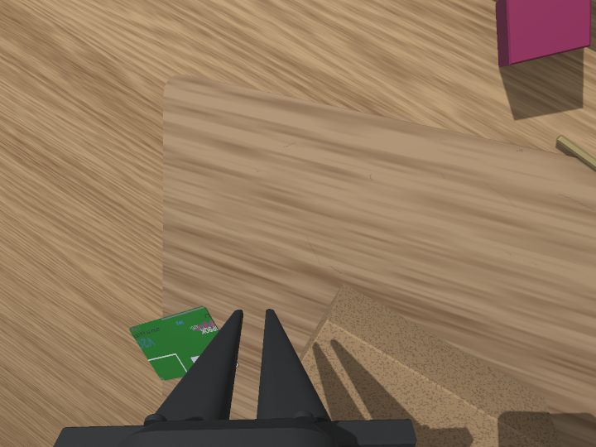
Question: Determine whether the card seen at (x=175, y=340) is located at a distance greater than 600 millimetres from the camera. Reply YES or NO.
Answer: NO

Question: how far away is the cube seen at (x=540, y=28) from the camera in this shot
No need to be exact. Don't use digits.
Answer: One hundred twenty-one millimetres

Question: Estimate the camera's range to the spot at pixel (x=136, y=362). No need to be exact. Don't use digits.
Answer: Three hundred seven millimetres

